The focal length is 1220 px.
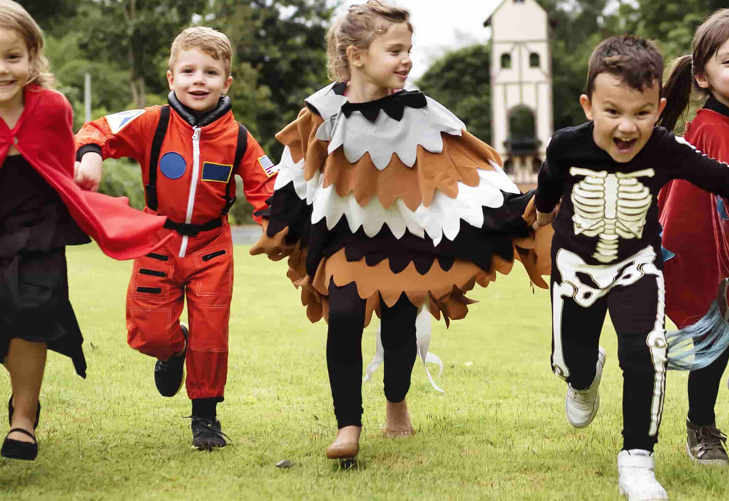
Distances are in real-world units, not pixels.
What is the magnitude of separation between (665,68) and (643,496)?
180cm

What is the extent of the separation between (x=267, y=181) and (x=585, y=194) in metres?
1.63

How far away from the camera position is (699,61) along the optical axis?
5.00m

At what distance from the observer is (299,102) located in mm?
42942

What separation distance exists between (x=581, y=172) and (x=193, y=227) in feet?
5.94

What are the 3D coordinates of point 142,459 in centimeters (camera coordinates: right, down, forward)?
(-86, 81, 512)

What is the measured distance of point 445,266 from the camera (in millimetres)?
5251

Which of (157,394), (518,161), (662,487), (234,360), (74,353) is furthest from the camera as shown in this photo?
(518,161)

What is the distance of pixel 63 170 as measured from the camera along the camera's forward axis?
16.8 feet

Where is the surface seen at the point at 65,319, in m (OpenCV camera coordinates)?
(-1.14, 0.26, 5.01)

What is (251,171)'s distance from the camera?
5526 millimetres

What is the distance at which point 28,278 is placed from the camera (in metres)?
4.95

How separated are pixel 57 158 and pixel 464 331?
5.25 metres

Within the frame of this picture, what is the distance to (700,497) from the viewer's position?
14.1ft

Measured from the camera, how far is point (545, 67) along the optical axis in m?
39.3

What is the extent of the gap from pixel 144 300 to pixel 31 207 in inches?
26.1

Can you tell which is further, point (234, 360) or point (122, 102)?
point (122, 102)

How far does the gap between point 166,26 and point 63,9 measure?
9.66 feet

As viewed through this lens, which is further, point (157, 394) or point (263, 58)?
point (263, 58)

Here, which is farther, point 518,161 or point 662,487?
point 518,161

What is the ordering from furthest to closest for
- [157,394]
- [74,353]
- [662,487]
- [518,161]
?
1. [518,161]
2. [157,394]
3. [74,353]
4. [662,487]

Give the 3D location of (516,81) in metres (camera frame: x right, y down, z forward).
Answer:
(4.95, -5.51, 39.49)

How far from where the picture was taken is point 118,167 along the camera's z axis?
25230 mm
